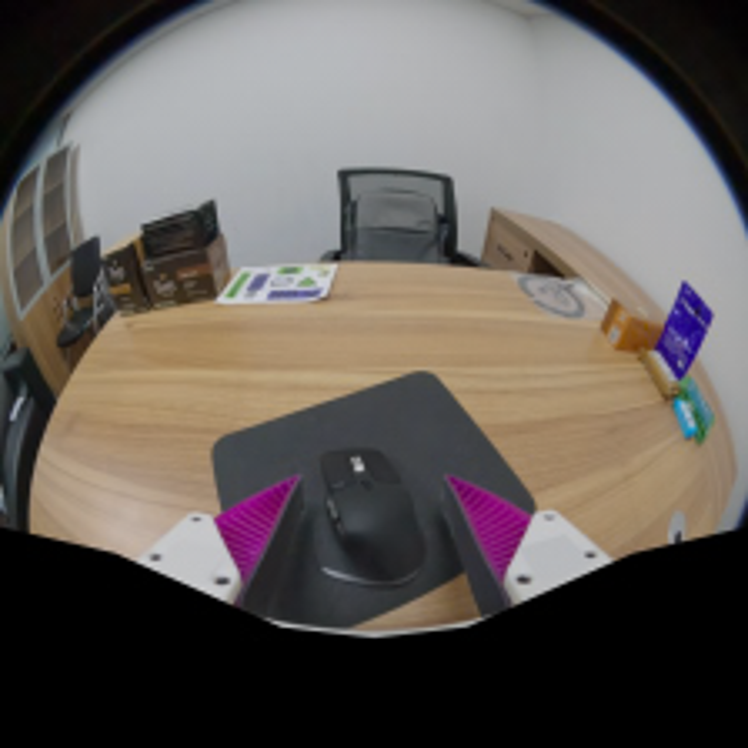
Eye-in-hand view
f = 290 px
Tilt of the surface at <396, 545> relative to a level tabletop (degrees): 40
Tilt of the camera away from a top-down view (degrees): 45
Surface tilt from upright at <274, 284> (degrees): 90
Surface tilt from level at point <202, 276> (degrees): 89
